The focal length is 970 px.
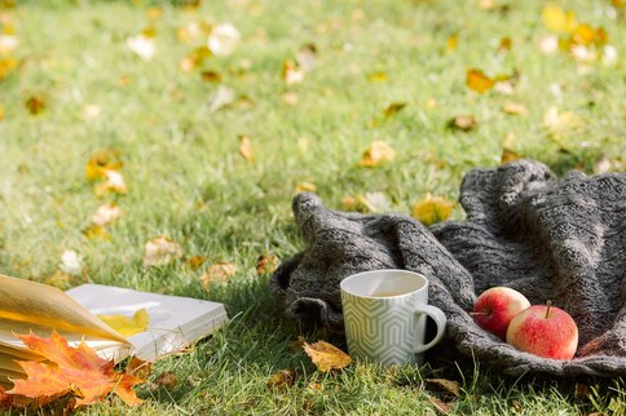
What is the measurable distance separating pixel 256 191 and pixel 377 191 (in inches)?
14.4

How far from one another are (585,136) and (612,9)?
3.78 ft

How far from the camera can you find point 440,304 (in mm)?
1952

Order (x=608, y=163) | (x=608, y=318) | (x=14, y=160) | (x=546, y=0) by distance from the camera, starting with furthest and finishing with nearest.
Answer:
(x=546, y=0)
(x=14, y=160)
(x=608, y=163)
(x=608, y=318)

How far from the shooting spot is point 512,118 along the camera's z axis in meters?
3.23

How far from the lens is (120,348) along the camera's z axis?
1.96 m

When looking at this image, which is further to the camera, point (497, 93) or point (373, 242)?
point (497, 93)

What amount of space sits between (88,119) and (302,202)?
5.33 feet

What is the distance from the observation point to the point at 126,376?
1861 millimetres

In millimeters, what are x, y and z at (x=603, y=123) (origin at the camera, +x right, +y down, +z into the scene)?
(915, -267, 3073)

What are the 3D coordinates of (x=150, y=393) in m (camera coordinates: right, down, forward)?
(-0.32, 0.37, 1.90)

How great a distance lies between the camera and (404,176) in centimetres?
290

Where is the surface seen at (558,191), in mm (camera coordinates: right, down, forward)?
(557, -37, 2212)

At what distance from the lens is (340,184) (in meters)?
2.90

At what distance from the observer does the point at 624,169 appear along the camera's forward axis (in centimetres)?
278

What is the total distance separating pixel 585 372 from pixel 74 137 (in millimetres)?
2324

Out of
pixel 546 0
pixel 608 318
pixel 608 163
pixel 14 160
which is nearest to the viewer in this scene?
pixel 608 318

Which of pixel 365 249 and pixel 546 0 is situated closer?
pixel 365 249

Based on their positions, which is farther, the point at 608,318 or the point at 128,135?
the point at 128,135

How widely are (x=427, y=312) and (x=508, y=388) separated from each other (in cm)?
21

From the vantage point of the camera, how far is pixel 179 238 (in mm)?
2694

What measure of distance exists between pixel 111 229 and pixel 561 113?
4.88ft

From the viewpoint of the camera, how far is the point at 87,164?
128 inches
